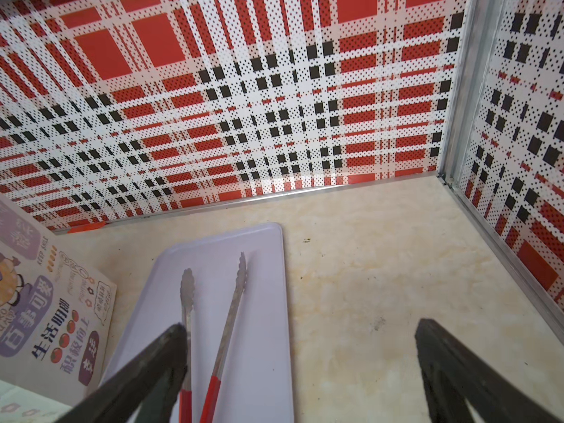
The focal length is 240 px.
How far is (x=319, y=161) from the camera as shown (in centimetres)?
58.8

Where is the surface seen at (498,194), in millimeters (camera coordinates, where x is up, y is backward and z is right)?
(29, -406, 404)

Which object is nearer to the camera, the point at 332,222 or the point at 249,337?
the point at 249,337

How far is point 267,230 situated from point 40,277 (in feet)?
1.083

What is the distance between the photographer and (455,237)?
38.5 centimetres

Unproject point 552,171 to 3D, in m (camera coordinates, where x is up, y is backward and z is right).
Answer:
(0.052, -0.295, 0.377)

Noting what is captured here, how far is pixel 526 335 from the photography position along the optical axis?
0.869 ft

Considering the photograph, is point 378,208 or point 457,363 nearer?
point 457,363

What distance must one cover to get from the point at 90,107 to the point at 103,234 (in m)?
0.294

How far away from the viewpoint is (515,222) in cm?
37.2

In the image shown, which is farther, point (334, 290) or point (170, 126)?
point (170, 126)

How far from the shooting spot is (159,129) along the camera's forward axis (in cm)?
57.1

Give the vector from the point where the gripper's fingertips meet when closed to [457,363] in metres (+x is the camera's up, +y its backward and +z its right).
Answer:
(0.007, 0.029, 0.044)

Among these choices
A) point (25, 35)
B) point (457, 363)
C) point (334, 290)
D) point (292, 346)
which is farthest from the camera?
point (25, 35)

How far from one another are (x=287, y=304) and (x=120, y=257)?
42.4cm

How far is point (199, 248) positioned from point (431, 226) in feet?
1.506

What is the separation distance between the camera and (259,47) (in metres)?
0.447

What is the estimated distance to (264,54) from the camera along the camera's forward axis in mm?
453

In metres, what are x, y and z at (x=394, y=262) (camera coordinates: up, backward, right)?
(-0.079, -0.382, 0.189)

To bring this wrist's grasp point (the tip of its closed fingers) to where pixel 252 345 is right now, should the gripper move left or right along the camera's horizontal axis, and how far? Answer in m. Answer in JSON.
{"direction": "left", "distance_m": 0.046}

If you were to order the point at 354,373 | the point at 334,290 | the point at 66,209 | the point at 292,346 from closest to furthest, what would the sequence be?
the point at 354,373, the point at 292,346, the point at 334,290, the point at 66,209

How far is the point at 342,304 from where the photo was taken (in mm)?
354

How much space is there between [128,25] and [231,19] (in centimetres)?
18.3

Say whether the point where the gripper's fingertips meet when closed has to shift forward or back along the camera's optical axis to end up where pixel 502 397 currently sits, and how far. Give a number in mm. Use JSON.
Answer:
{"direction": "back", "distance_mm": 42}

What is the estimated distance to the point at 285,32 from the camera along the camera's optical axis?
0.427 metres

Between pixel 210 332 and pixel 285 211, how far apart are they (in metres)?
0.272

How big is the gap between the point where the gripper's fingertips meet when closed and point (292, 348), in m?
0.266
